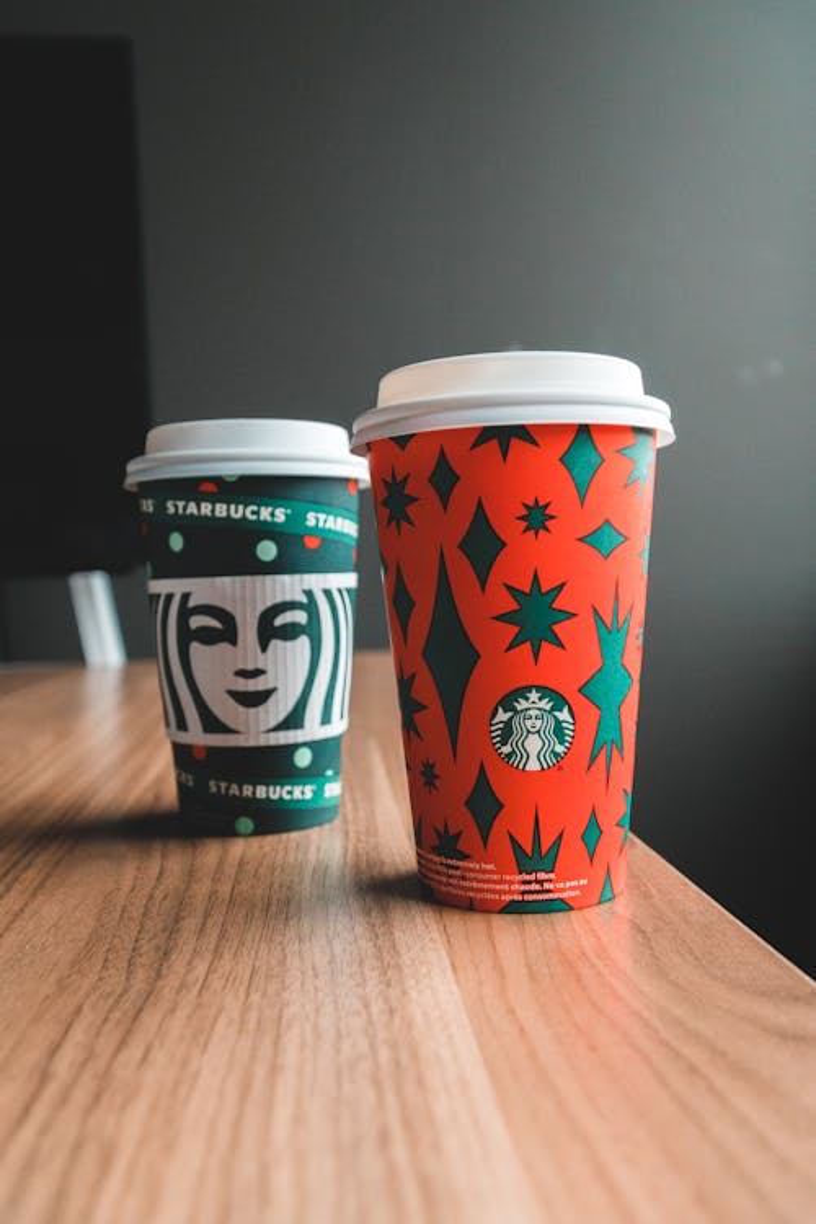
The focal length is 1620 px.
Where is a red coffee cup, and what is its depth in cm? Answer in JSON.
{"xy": [514, 616], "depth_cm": 47.4}
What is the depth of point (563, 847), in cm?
47.8
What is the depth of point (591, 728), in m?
0.483
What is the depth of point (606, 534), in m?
0.481
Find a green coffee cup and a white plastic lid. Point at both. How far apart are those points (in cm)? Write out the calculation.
Green coffee cup: at (253, 612), depth ≈ 56.9 cm
White plastic lid: at (511, 395), depth ≈ 46.7 cm
Offset across the image ≈ 10.5 cm
Depth offset = 56.9 − 46.7 = 10.2 cm
Straight-line distance = √(offset across the image² + depth offset²) = √(10.5² + 10.2²) = 14.6 cm
